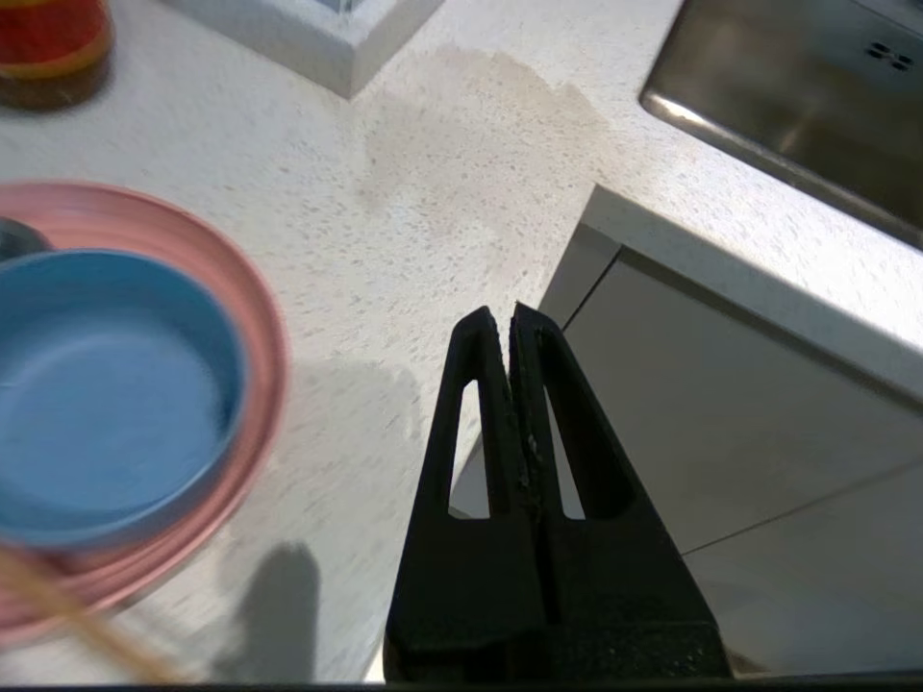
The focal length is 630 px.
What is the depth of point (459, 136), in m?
0.42
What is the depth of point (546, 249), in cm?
38.6
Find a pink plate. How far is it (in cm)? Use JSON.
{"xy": [112, 573], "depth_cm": 24.3}
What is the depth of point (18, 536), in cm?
20.5
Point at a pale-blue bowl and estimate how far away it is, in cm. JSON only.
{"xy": [68, 395], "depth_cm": 26.2}
